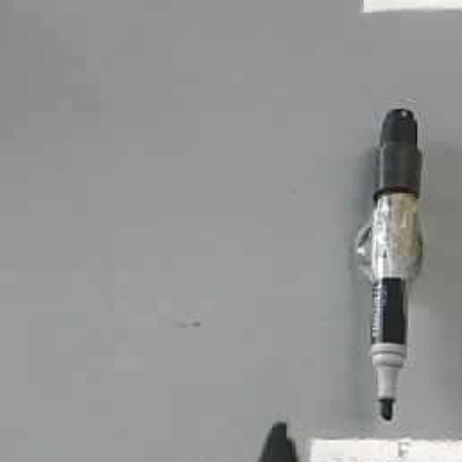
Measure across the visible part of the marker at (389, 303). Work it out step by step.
True span ≈ 13.7 cm
Opposite edges: (389, 111), (389, 419)
Span in pixels = 419 - 111 = 308 px
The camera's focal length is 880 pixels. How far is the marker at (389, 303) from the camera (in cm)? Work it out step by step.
Distance from the camera = focal length × true span / span in pixels = 880 × 13.7 / 308 = 39.1 cm
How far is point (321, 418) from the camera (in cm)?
37.5
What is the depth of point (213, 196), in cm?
39.6
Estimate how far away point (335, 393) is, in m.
0.378
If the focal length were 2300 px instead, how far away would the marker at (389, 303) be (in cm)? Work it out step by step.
Distance from the camera = focal length × true span / span in pixels = 2300 × 13.7 / 308 = 102.3 cm
